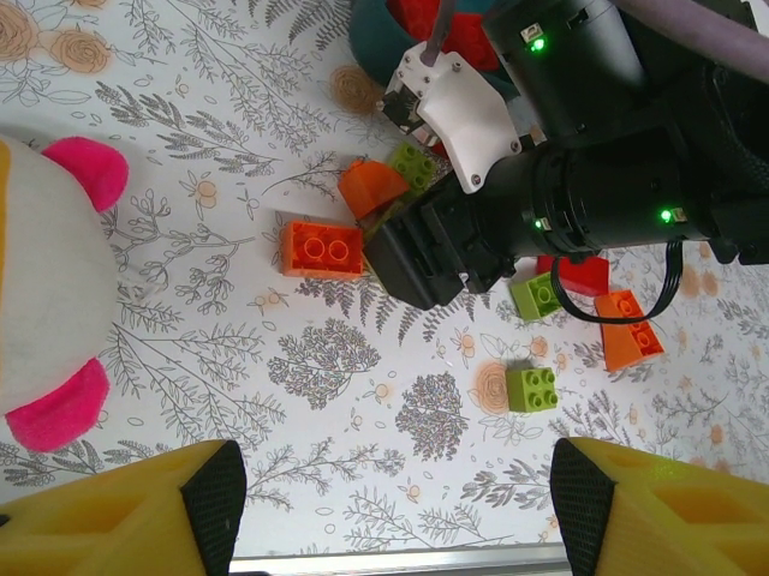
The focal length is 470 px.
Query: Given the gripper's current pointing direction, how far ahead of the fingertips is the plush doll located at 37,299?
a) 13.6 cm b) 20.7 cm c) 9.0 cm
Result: c
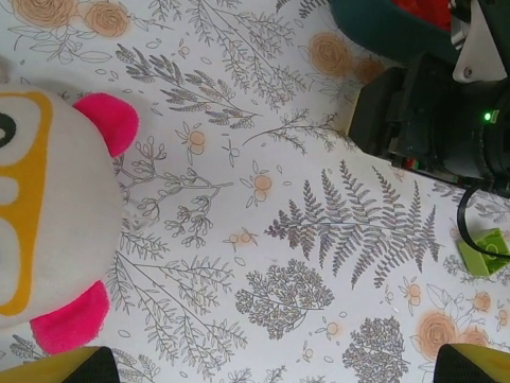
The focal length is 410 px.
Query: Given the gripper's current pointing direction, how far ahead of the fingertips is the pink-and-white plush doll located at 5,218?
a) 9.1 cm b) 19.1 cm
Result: a
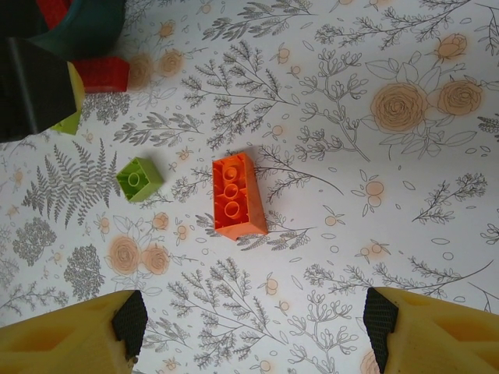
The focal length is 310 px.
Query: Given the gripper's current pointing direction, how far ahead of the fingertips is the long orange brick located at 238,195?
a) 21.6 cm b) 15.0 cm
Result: b
